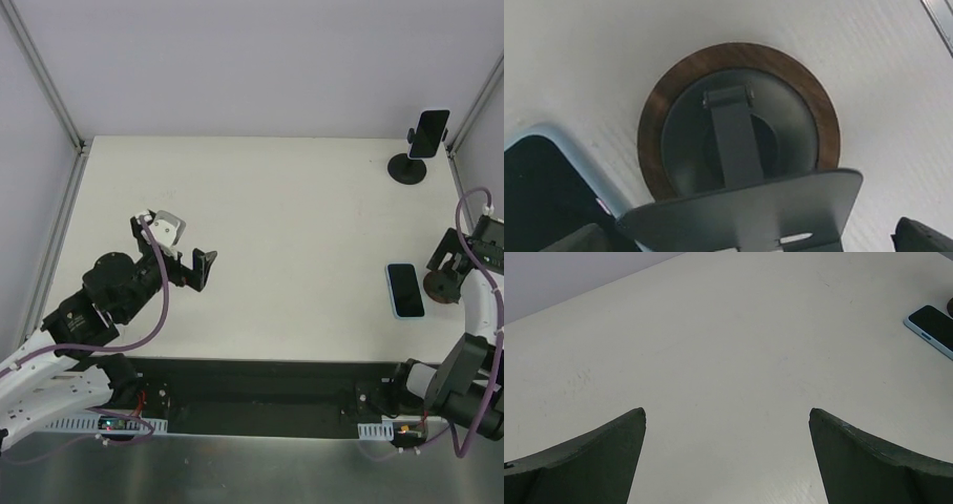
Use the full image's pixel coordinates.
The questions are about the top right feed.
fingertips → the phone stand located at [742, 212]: 1.4cm
